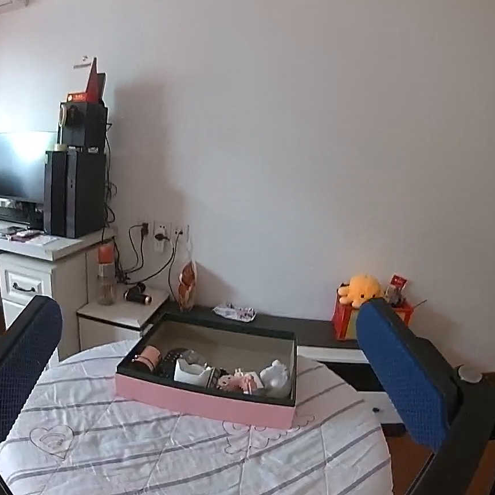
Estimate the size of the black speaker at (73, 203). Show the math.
Actual size: about 36.6 cm
Endpoints: (73, 238), (75, 149)
Size in pixels = sqrt((75 - 73)^2 + (238 - 149)^2) = 89 px
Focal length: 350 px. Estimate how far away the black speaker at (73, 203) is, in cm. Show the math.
Depth = focal length * actual size / size in pixels = 350 * 36.6 / 89 = 143.9 cm
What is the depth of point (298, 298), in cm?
156.0
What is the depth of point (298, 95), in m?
1.508
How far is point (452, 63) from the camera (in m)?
1.335
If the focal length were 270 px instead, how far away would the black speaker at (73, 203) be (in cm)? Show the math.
Depth = focal length * actual size / size in pixels = 270 * 36.6 / 89 = 111.0 cm
